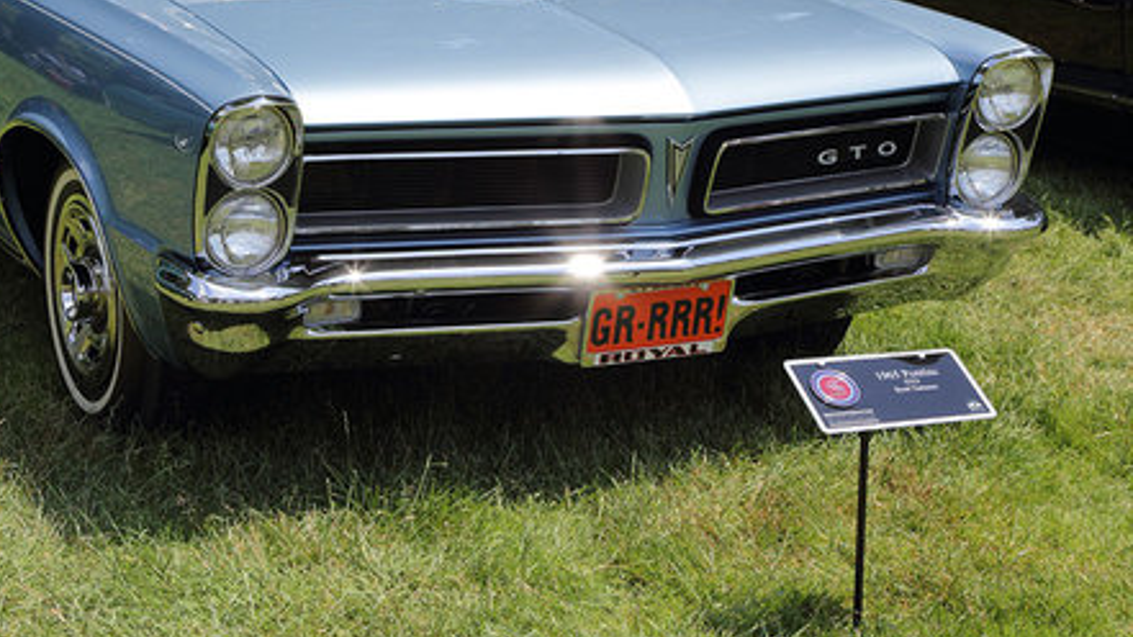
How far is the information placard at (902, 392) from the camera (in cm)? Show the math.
Endpoints: (800, 399), (979, 384)
Actual size ≈ 32.1 cm
Apparent size = sqrt((979 - 800)^2 + (399 - 384)^2) = 180 px
Focal length ≈ 1630 px
Depth = focal length * actual size / apparent size = 1630 * 32.1 / 180 = 290.7 cm
